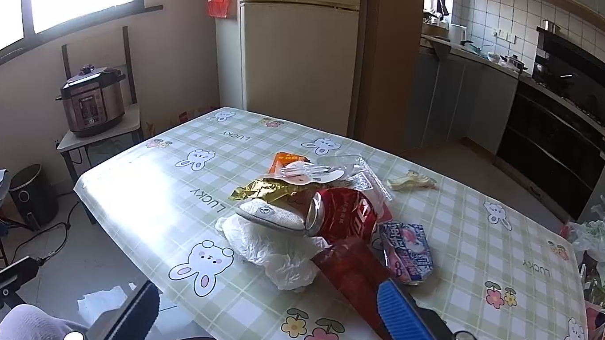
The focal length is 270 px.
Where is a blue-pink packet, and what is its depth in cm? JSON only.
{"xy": [407, 253], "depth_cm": 37.6}
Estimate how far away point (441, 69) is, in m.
1.241
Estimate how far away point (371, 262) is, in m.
0.324
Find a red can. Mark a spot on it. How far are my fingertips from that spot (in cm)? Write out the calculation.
Where the fingertips would meet: pixel (271, 281), depth ≈ 12.9 cm
Red can: pixel (340, 215), depth ≈ 38.7 cm
Forward = object depth - fingertip depth = 38.7 - 12.9 = 25.8 cm
Right of the fingertips ≈ 10.2 cm
Down from the fingertips ≈ -2.4 cm
Distance = sqrt(forward^2 + right^2 + down^2) = sqrt(25.8^2 + 10.2^2 + (-2.4)^2) = 27.8 cm
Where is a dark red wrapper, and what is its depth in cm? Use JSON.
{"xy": [358, 282], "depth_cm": 30.7}
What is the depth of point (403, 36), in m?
0.912
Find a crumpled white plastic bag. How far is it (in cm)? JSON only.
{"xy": [274, 248], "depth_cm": 32.3}
